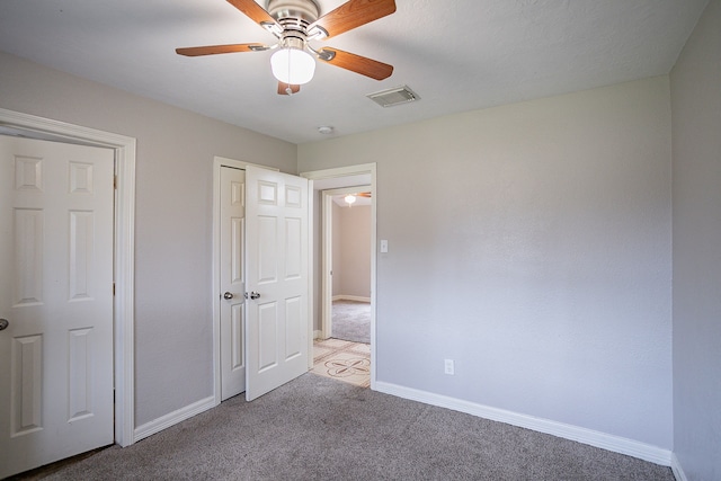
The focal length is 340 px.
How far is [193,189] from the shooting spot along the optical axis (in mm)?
2773

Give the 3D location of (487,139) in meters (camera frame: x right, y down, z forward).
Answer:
(1.01, -0.80, 2.72)

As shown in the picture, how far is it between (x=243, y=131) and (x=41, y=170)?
1519mm

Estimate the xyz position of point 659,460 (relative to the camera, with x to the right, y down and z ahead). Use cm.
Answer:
(188, 138, 215)

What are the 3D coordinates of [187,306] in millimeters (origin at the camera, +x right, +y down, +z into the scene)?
(-1370, 526, 2717)

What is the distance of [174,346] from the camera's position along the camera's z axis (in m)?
2.63

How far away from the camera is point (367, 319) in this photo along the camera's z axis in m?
6.14

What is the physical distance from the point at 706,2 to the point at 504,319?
2.05 m

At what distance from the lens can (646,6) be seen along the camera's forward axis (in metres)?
1.53

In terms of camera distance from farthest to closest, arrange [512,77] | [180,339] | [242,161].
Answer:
[242,161]
[180,339]
[512,77]

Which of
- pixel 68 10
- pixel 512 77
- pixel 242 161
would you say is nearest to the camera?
pixel 68 10

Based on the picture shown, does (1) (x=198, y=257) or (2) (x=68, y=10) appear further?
(1) (x=198, y=257)

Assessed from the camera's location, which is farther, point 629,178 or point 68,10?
point 629,178

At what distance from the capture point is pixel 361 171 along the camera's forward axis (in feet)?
10.9

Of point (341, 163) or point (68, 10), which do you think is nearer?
point (68, 10)

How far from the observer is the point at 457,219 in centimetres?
283

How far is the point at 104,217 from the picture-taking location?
2324mm

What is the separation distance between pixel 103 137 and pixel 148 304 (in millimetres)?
1174

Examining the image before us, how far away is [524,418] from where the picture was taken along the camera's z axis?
2568 millimetres

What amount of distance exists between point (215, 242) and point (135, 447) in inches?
60.2

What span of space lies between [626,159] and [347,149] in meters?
2.24

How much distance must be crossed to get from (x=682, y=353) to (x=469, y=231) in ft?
4.76

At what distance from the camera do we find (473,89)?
7.82 feet
